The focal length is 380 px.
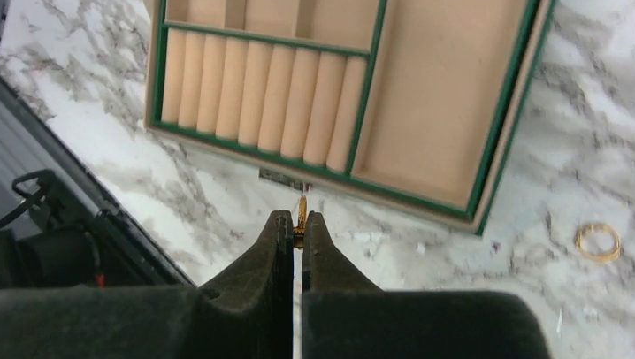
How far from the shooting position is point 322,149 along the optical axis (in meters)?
0.22

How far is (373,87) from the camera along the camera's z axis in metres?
0.20

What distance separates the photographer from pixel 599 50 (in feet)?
0.66

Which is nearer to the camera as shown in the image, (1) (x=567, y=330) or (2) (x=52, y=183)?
(1) (x=567, y=330)

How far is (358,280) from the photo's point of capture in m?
0.08

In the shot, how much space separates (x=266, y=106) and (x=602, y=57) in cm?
18.5

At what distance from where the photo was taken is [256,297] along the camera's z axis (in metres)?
0.07

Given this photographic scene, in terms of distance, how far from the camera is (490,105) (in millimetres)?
185

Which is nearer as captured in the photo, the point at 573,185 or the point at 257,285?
the point at 257,285

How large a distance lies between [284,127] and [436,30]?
0.10 metres

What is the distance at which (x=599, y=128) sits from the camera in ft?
0.68

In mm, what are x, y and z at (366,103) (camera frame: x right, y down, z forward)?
(26, -40, 200)

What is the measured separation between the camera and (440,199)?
0.19m

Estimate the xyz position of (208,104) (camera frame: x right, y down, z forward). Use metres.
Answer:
(-0.071, -0.048, 0.247)

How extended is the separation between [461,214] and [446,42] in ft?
0.29

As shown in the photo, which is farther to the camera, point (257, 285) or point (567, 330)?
point (567, 330)

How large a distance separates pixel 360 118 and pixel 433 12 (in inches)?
2.56
